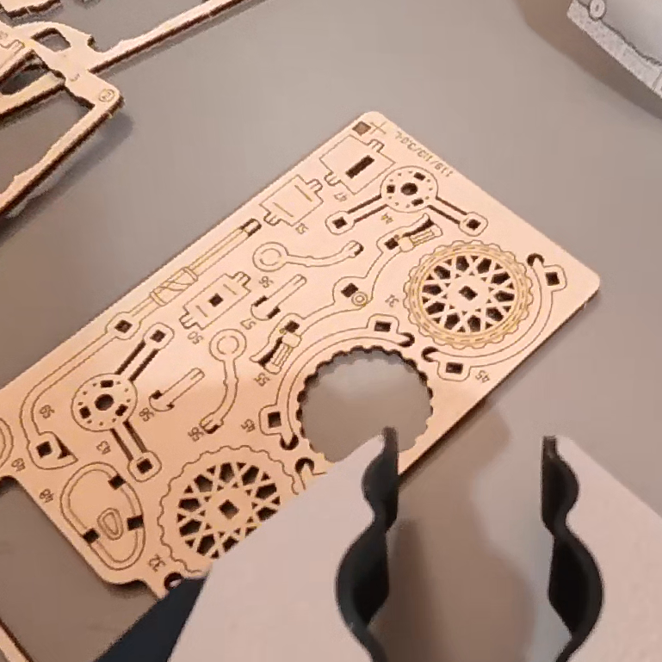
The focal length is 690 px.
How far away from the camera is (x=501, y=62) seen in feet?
0.77

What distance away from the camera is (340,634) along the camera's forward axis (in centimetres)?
7.9

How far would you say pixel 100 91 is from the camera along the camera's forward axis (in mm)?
245

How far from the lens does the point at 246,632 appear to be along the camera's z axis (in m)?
0.08

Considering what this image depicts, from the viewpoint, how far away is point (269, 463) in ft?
0.56

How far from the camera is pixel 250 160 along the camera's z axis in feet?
0.75

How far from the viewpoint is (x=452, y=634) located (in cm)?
14.0
